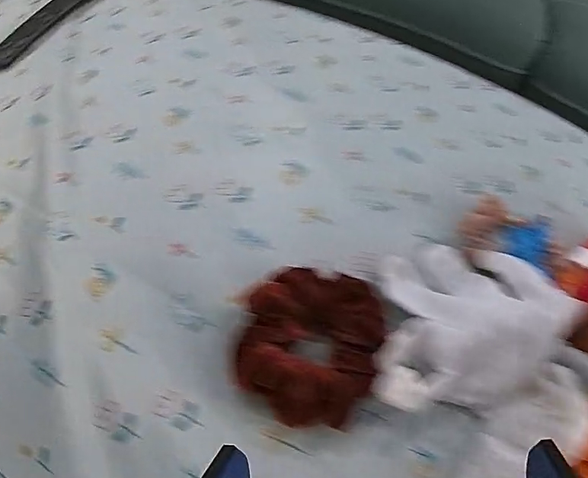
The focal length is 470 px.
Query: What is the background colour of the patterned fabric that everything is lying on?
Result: Pale bluish white
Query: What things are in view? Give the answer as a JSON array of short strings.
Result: ["scrunchie", "crumpled white cloth item", "small blue and tan item", "red and orange item at the right edge", "patterned sheet", "two gripper tips"]
Query: Looking at this photo, what's the depth of point (405,295)?
Result: 258 mm
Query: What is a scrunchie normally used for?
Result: It is normally used to tie hair back.
Query: How do point (332,87) and point (447,221) compare, which is closer to the camera?
Result: Point (447,221)
Query: I'd like the distance from the camera to the scrunchie at (311,346).
Result: 223 mm
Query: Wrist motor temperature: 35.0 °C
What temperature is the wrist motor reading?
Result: The wrist motor is reading 35.0 °C.
Query: Tell me the distance from the viewpoint to point (137,314).
Result: 234 mm
